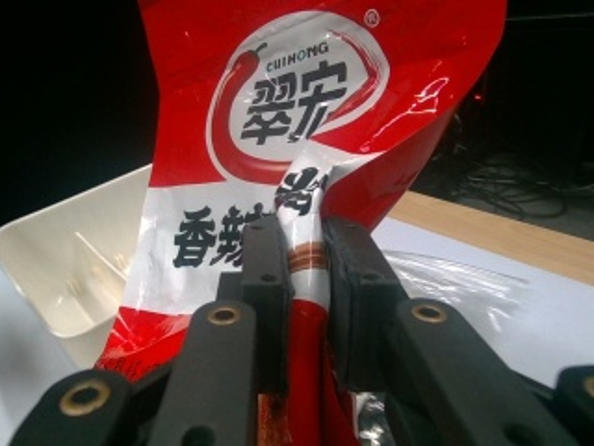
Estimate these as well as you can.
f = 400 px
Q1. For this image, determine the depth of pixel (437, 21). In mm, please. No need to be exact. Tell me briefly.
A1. Estimated at 130 millimeters.

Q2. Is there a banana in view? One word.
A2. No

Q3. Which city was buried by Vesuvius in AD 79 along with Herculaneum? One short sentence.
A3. Pompeii was buried along with Herculaneum.

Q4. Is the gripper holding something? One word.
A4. Yes

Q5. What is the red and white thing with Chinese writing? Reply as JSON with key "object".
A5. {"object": "food packet"}

